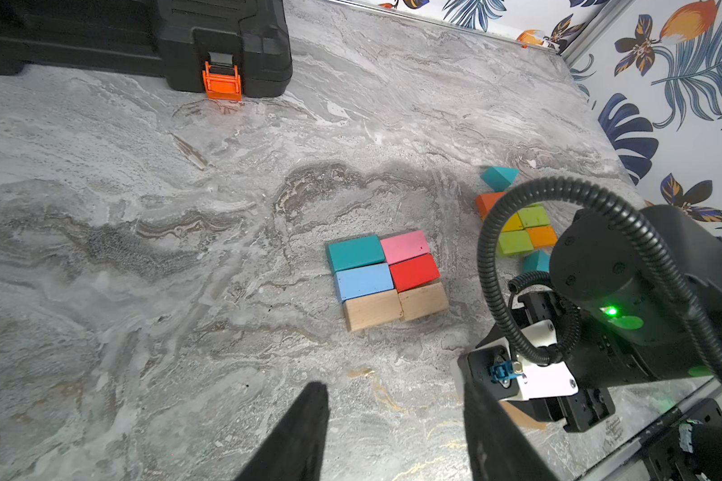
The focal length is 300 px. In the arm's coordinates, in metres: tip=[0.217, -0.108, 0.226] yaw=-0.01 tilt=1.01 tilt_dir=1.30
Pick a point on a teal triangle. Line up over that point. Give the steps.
Teal triangle: pixel (499, 177)
Where the gripper would land: (307, 399)
Error right in the picture: about 0.246 m
Error up in the picture: about 0.282 m
Picture right, in the arm's axes = (cos(yaw), sin(yaw)) = (cos(-0.01), sin(-0.01)) = (1.000, -0.010)
Picture up, in the arm's axes = (-sin(yaw), cos(yaw)) = (0.010, 1.000)
Move = error right * picture right + error up * picture up = 0.246 * (1.000, -0.010) + 0.282 * (0.010, 1.000) = (0.249, 0.280) m
New position = tip + move = (0.217, -0.108) + (0.249, 0.280) = (0.466, 0.172) m
Distance to move = sqrt(0.249^2 + 0.280^2) = 0.375 m
Lined up already (within 0.02 m)? 0.375 >= 0.02, so no
